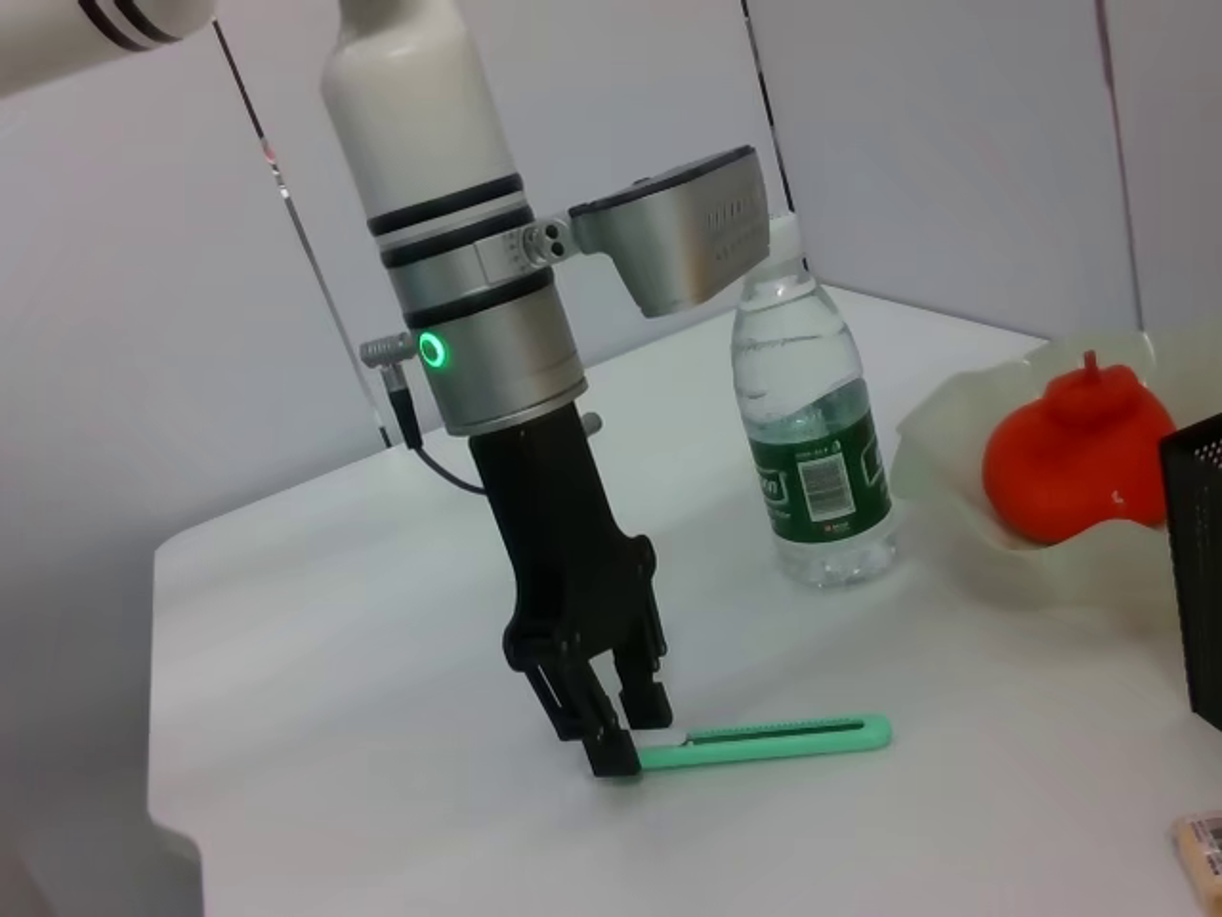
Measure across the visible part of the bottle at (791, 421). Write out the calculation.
Physical size ≈ 5.8 cm
Endpoints: (748, 433), (870, 402)
Size in the image = √((870 − 748)² + (433 − 402)²) = 126 px
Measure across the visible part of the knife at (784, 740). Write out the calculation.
Physical size ≈ 10.3 cm
Endpoints: (638, 754), (891, 730)
Size in the image = √((891 − 638)² + (754 − 730)²) = 254 px
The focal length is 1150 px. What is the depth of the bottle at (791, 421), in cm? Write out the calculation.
Distance from the camera = focal length × physical size / size in the image = 1150 × 5.8 / 126 = 52.9 cm
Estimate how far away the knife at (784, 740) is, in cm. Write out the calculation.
Distance from the camera = focal length × physical size / size in the image = 1150 × 10.3 / 254 = 46.6 cm
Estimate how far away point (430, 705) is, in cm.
57.4
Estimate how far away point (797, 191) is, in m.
1.008
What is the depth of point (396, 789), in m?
0.517
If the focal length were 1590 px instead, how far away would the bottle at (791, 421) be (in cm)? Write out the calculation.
Distance from the camera = focal length × physical size / size in the image = 1590 × 5.8 / 126 = 73.2 cm
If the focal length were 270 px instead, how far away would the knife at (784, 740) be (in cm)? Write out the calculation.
Distance from the camera = focal length × physical size / size in the image = 270 × 10.3 / 254 = 10.9 cm
